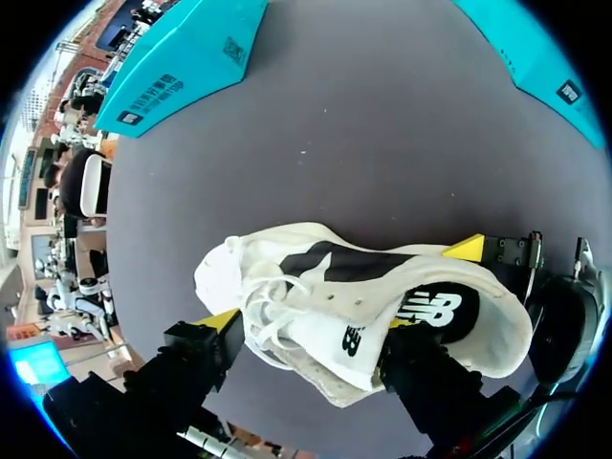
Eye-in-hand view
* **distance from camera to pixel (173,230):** 10.8 inches
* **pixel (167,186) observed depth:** 11.0 inches
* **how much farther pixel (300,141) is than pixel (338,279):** 3.6 inches
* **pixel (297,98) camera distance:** 7.8 inches
